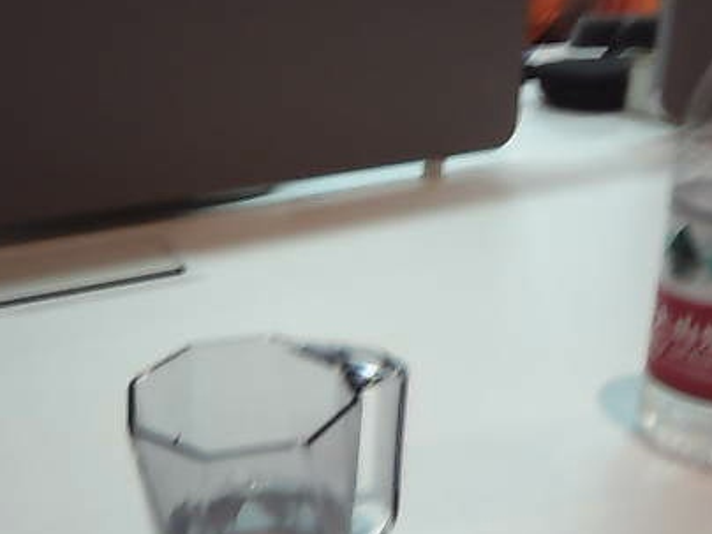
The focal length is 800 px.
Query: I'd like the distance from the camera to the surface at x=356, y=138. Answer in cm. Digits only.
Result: 81.1
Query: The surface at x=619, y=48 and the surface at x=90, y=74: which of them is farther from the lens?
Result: surface at x=619, y=48
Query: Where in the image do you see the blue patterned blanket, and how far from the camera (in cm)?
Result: not in view
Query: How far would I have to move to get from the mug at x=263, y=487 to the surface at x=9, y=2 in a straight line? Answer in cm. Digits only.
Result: 52.4
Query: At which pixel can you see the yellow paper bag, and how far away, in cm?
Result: no yellow paper bag in view
